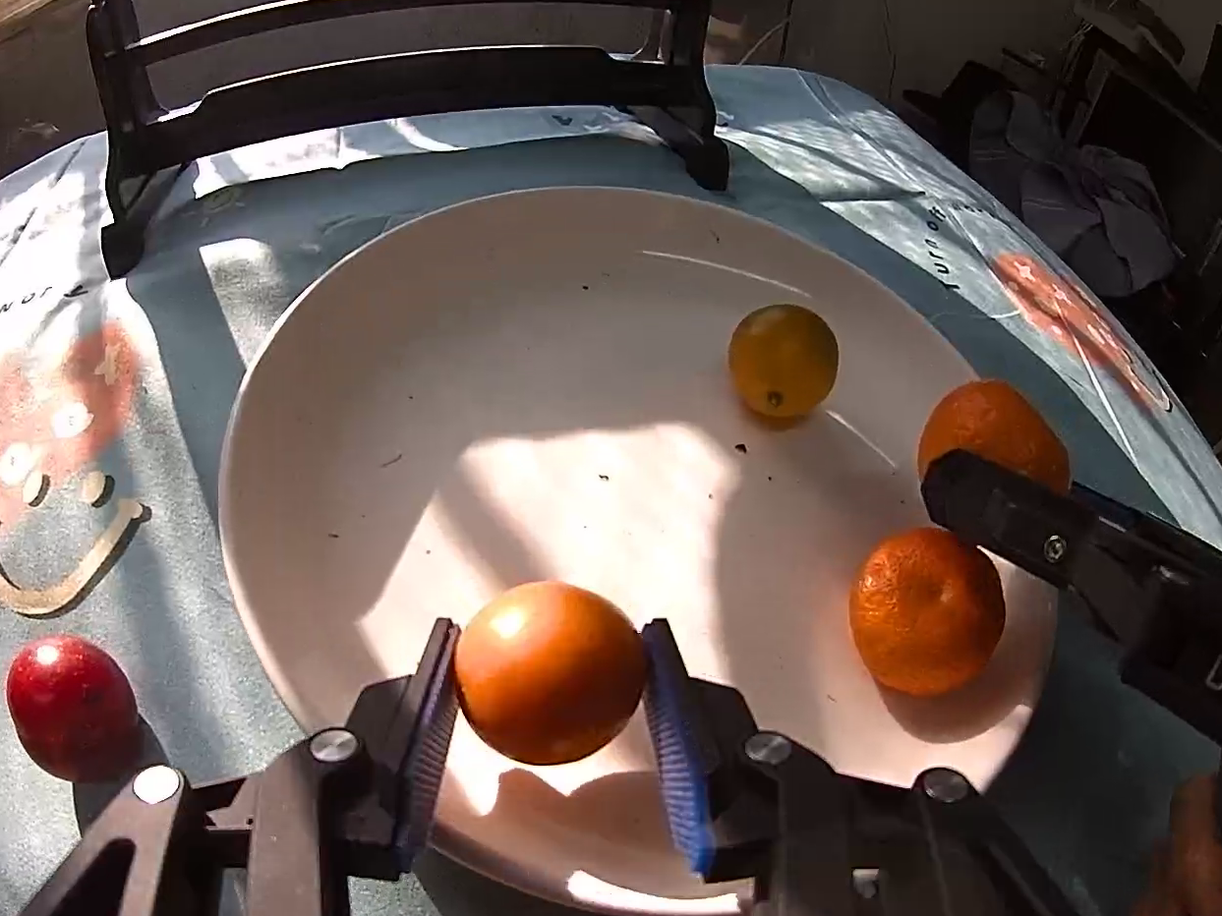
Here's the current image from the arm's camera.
What's nearer the camera in this picture, the red fruit near [70, 696] or the white plate near [496, 398]?
The red fruit
What's nearer the camera in this picture, the smooth orange near [551, 664] or the smaller orange fruit near [928, 611]?
The smooth orange
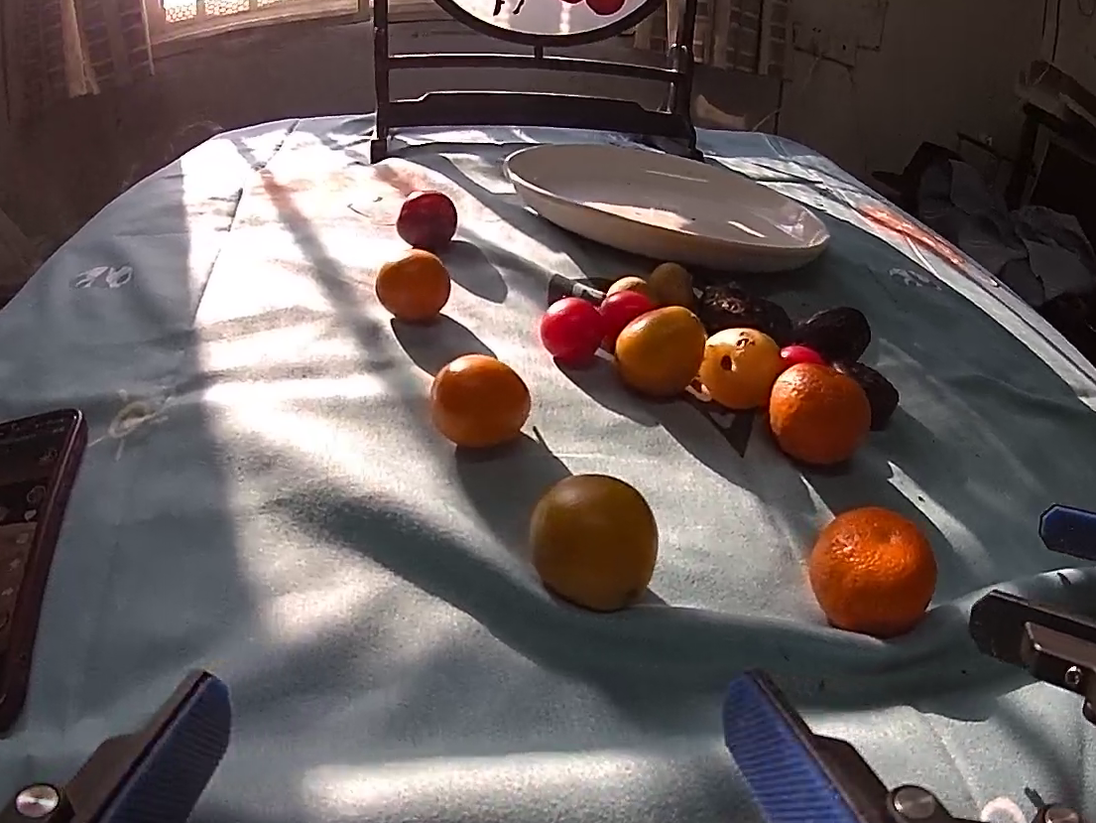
What's nearer the camera in this picture, the white plate near [631, 199] or the smaller orange fruit near [476, 396]?
The smaller orange fruit
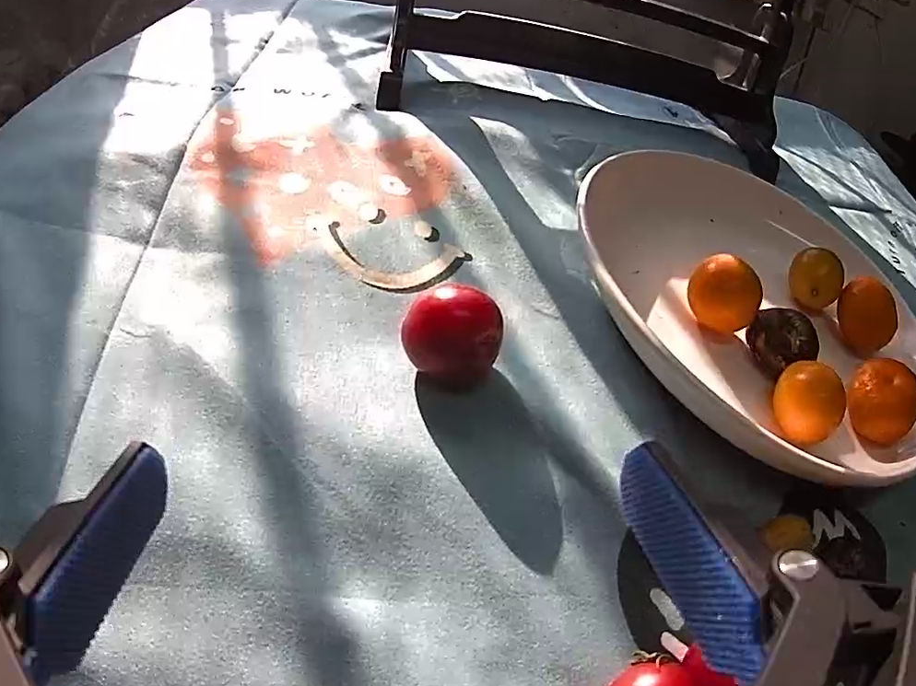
What's nearer the camera in this picture, the white plate near [655, 213] or the red fruit near [450, 325]?
The red fruit
